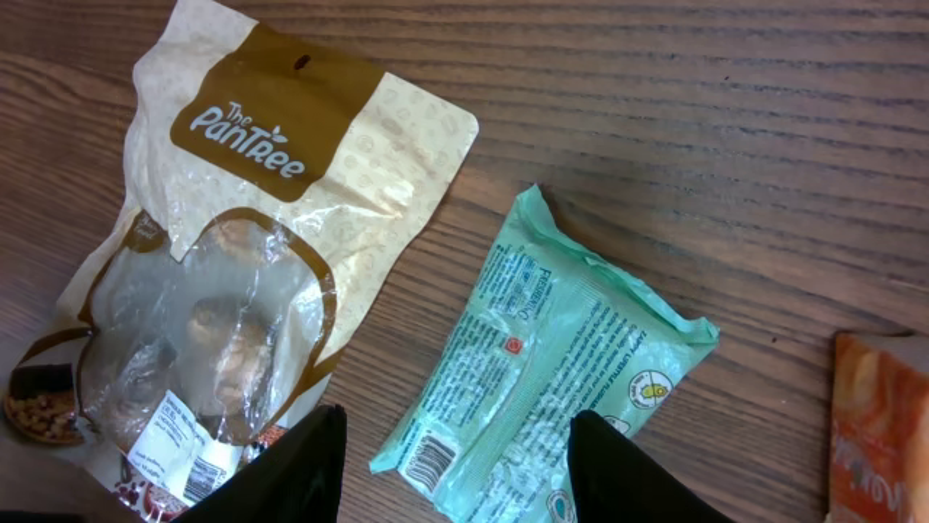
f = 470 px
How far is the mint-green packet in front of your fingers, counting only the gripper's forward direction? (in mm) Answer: approximately 52 mm
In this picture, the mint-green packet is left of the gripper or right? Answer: right
